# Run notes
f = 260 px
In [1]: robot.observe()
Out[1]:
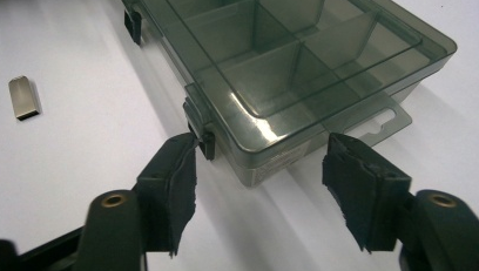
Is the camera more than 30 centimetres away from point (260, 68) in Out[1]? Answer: no
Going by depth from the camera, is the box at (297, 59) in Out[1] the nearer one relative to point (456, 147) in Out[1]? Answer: yes
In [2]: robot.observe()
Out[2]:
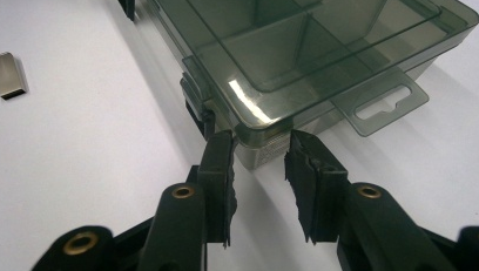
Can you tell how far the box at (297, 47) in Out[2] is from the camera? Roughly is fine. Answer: 12 centimetres
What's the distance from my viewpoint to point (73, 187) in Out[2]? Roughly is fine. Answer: 13 centimetres
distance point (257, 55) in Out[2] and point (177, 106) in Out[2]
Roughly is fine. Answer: 6 centimetres
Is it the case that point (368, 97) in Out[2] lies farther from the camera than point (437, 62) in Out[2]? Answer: no
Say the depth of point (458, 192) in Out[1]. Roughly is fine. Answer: 14 centimetres
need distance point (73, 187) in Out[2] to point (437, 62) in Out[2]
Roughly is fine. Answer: 23 centimetres
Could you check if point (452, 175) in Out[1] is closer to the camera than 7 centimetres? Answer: no
